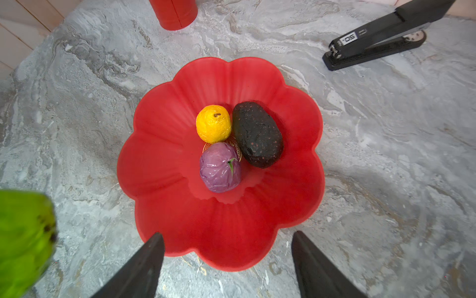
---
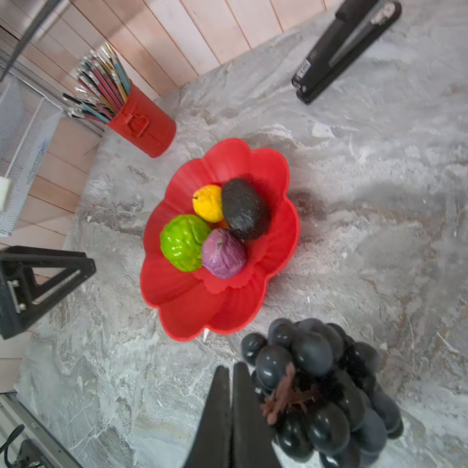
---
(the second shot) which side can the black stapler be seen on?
right
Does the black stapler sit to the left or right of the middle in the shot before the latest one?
right
